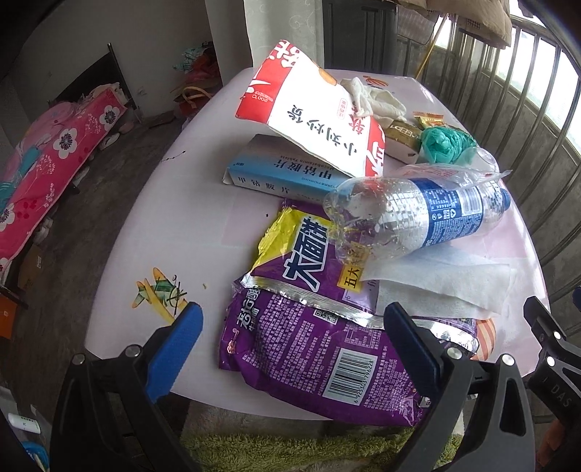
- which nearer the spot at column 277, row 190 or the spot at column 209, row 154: spot at column 277, row 190
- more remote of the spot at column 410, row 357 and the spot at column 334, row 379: spot at column 334, row 379
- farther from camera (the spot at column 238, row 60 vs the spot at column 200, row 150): spot at column 238, row 60
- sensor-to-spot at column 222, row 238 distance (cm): 20.9
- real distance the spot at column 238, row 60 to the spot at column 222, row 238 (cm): 96.6
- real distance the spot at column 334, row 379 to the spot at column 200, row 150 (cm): 32.5
